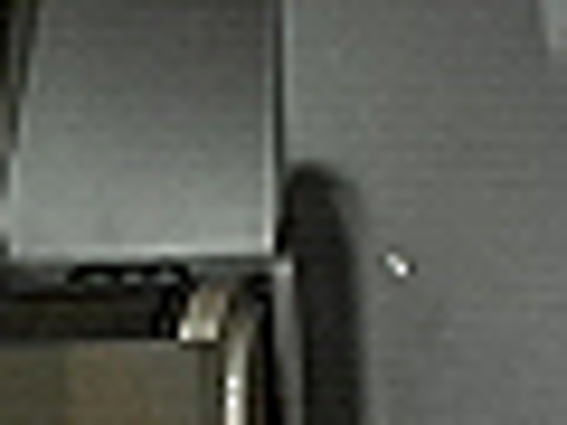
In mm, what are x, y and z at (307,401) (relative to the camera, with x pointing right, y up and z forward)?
(10, -86, 398)

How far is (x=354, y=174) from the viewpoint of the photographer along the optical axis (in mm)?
412

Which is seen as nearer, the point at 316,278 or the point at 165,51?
the point at 316,278

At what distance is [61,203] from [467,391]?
24.4 cm

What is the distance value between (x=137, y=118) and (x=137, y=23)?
0.06 meters

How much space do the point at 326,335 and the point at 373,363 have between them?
0.080 ft

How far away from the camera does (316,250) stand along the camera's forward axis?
0.41m

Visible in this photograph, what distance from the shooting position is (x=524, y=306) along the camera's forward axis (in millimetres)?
392

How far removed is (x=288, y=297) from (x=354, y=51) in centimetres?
13.0

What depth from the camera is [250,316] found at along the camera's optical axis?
13.69 inches

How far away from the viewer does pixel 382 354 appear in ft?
1.30

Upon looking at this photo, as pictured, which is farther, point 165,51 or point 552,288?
point 165,51

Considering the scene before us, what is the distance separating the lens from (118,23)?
0.50 meters

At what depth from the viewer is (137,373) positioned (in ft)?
0.93

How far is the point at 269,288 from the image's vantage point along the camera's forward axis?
37.5cm

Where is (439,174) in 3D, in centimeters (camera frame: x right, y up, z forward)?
(7.1, 1.8, 40.5)

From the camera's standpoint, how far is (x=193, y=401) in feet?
1.03

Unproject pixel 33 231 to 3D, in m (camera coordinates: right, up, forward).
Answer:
(-0.146, -0.011, 0.487)

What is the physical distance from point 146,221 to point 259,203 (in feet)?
0.22

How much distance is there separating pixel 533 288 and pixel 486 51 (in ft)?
0.36
